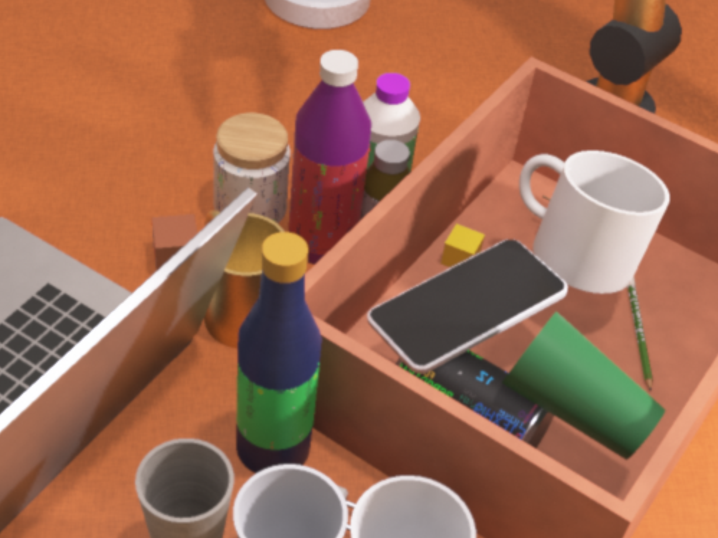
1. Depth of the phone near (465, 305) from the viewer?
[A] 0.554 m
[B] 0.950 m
[B]
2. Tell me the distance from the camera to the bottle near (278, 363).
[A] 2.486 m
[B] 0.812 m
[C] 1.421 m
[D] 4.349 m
[B]
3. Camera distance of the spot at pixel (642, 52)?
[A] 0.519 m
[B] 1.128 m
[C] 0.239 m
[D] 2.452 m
[B]
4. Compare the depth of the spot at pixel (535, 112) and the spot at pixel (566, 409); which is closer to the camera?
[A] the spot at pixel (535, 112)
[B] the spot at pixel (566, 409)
[B]
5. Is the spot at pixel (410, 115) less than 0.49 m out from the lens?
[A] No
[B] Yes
[A]
